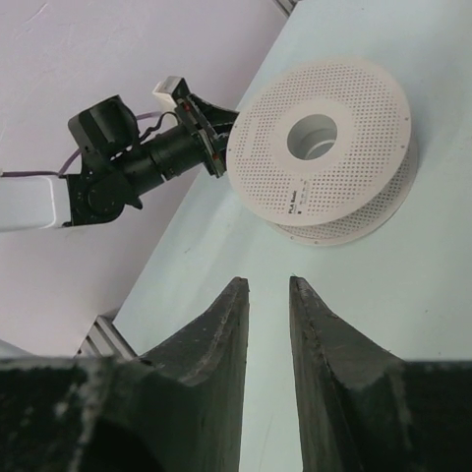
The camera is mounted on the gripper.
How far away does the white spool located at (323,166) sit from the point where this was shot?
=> Close to 44.1 cm.
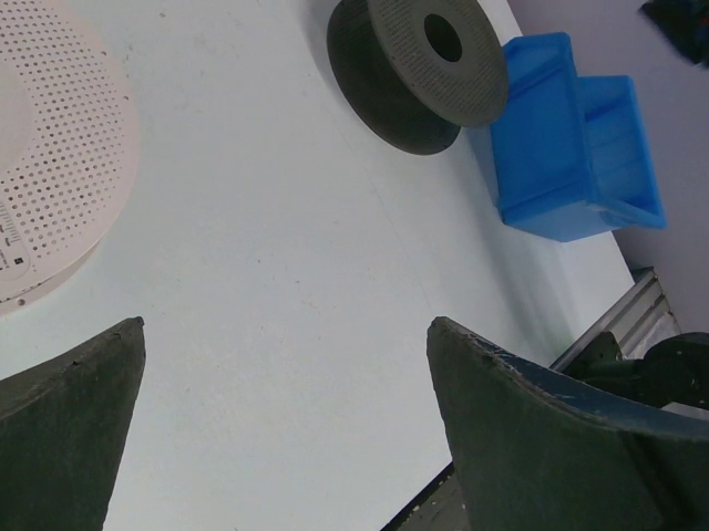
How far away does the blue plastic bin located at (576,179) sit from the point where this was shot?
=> Close to 49.0 cm.
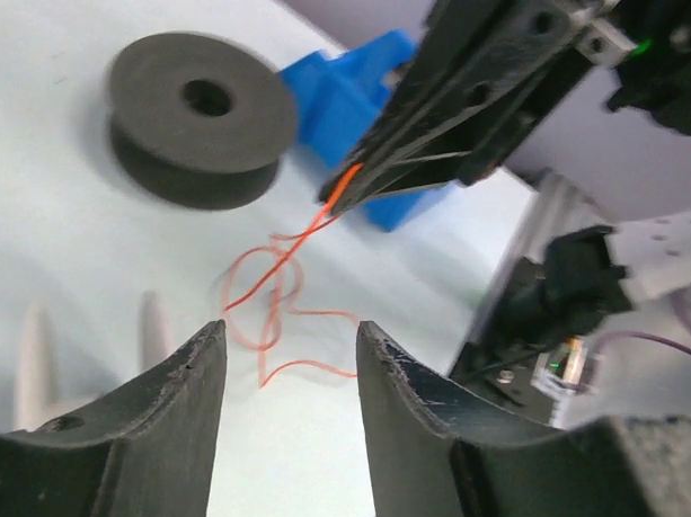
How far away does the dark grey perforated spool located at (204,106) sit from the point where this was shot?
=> Close to 52.6 cm.
